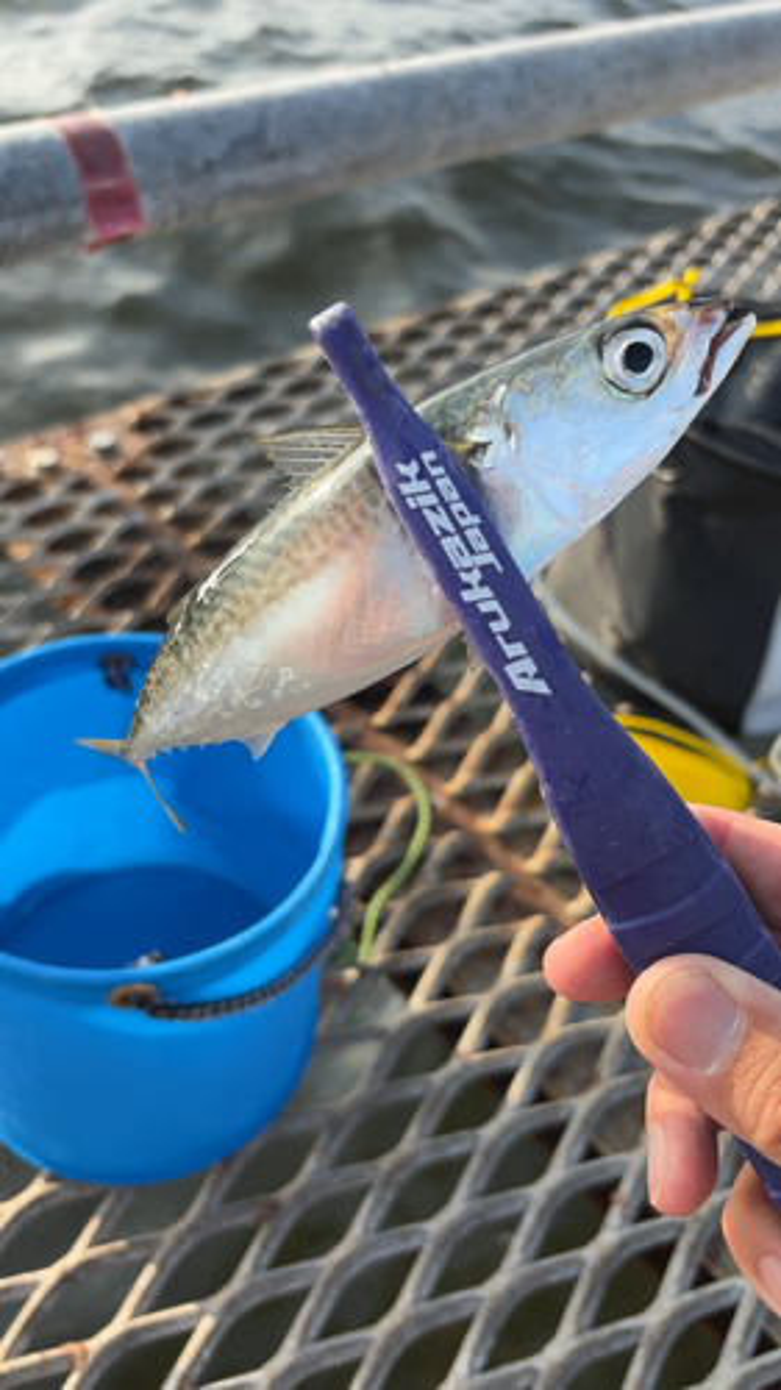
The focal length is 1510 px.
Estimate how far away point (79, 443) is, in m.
0.945
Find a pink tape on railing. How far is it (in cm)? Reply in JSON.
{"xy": [104, 179], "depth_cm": 67.3}
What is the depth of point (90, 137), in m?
0.666
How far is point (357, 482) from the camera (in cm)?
37.6
